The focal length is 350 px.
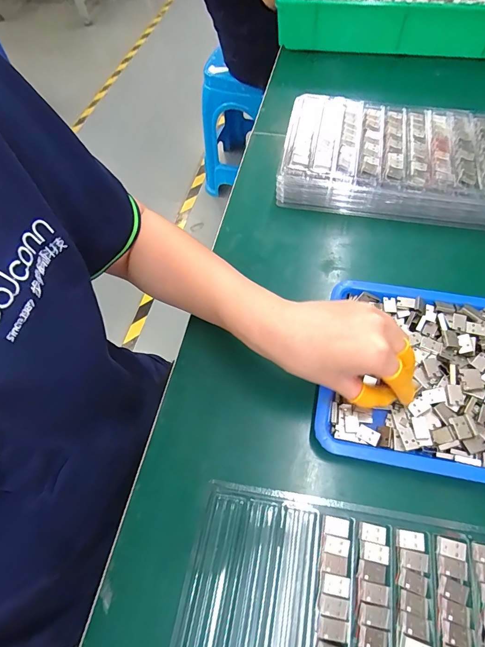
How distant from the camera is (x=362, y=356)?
235mm

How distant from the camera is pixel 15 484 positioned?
0.672ft

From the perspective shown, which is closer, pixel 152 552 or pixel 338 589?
pixel 338 589

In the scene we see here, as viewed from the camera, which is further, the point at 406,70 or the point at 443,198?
the point at 406,70

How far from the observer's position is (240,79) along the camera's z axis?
1.164 metres

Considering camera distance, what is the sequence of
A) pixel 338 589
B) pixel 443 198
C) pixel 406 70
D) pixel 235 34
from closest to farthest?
1. pixel 338 589
2. pixel 443 198
3. pixel 406 70
4. pixel 235 34

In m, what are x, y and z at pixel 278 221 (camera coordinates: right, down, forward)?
(0.048, -0.129, 0.445)

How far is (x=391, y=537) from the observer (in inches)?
10.00

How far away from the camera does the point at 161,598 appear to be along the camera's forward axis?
0.261 meters

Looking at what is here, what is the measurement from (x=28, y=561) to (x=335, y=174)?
1.491 ft

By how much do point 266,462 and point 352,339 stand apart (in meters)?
0.139

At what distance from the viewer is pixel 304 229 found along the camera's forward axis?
0.433m

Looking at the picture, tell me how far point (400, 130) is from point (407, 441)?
391 millimetres

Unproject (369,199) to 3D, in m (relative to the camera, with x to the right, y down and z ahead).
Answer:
(0.155, -0.149, 0.412)

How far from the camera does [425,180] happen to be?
0.397 metres

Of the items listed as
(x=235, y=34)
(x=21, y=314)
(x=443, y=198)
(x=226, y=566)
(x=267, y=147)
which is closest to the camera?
(x=21, y=314)

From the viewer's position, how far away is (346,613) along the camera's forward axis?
0.769 feet

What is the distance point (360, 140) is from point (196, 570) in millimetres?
495

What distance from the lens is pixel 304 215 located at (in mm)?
444

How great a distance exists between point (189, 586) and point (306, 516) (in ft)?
0.331

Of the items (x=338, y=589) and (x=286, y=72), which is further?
(x=286, y=72)

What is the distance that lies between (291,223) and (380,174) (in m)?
0.118

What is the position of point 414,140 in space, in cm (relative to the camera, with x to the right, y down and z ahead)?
(22.1, -23.3, 43.4)
